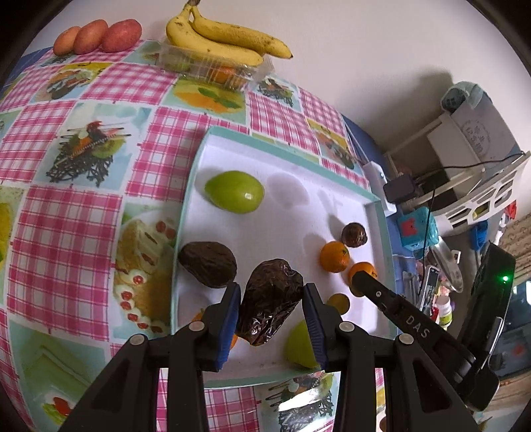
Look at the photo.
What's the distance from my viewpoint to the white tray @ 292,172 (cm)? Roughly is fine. Estimated at 25 centimetres.
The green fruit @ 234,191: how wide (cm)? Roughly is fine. Something like 4 centimetres.
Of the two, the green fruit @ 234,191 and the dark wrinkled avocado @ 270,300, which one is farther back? That would be the green fruit.
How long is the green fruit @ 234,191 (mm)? I make the green fruit @ 234,191 about 52 millimetres.
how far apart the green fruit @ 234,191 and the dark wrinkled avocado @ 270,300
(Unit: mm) Close to 96 millimetres.
